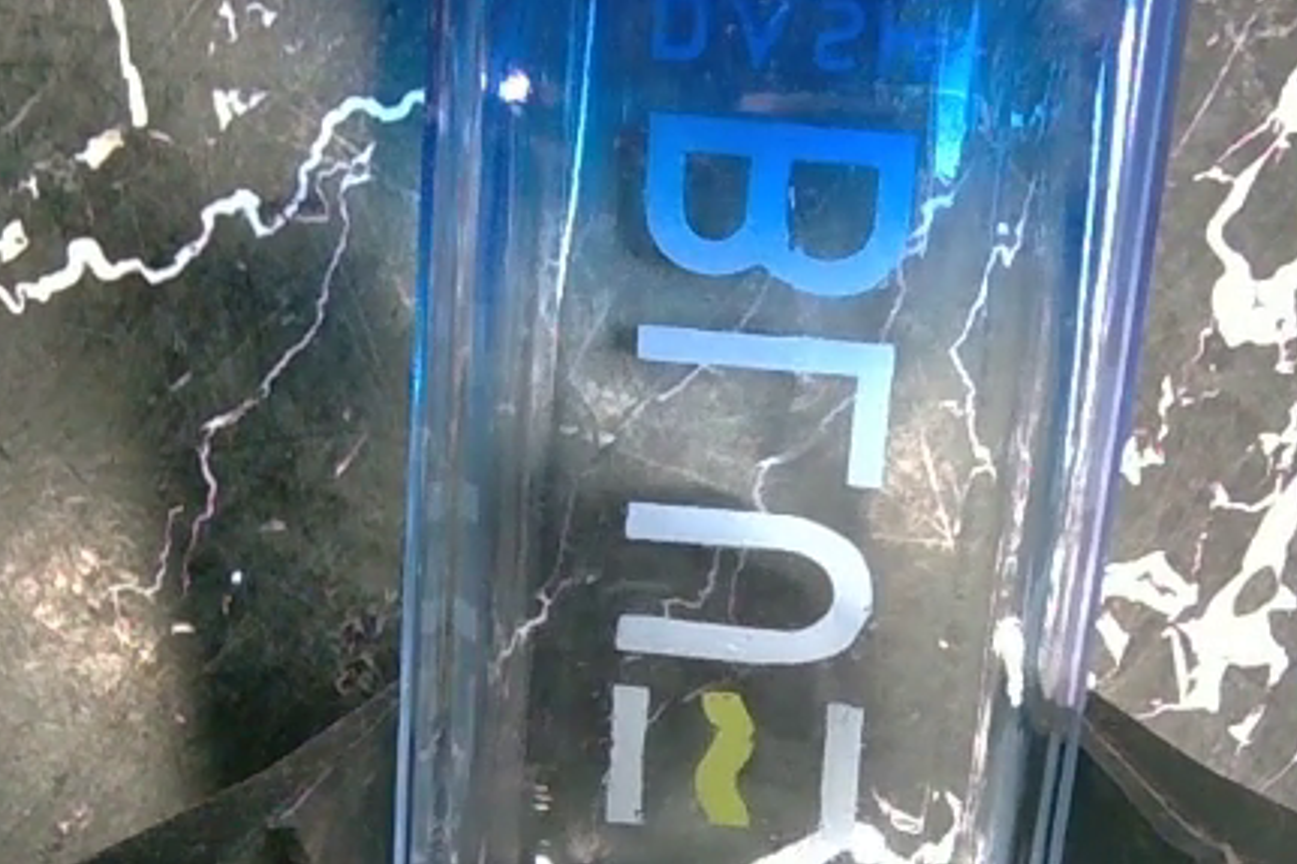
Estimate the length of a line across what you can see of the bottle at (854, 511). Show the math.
Real span: about 6.4 cm
Edges: (410, 488), (1101, 525)
Span in the image = sqrt((1101 - 410)^2 + (525 - 488)^2) = 692 px
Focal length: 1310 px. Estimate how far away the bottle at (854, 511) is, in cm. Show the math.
Distance = focal length * real span / span in the image = 1310 * 6.4 / 692 = 12.1 cm
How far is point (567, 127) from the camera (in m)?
0.117
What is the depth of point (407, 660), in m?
0.121
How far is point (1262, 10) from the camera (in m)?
0.189
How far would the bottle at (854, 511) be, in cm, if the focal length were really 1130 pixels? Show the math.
Distance = focal length * real span / span in the image = 1130 * 6.4 / 692 = 10.5 cm
